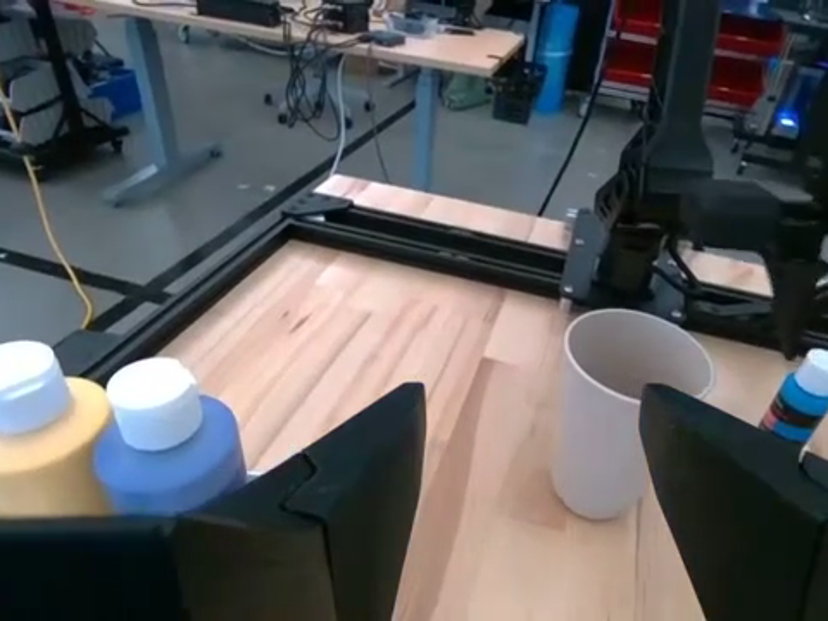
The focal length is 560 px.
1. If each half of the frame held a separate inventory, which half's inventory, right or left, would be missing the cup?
left
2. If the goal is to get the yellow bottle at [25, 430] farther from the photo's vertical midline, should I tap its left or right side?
right
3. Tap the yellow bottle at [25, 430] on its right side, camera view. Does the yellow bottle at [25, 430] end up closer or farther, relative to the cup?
farther
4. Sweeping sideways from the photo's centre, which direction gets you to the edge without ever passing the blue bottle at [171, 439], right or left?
right
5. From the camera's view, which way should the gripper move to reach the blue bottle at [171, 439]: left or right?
left
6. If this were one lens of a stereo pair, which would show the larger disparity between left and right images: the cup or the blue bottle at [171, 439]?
the blue bottle
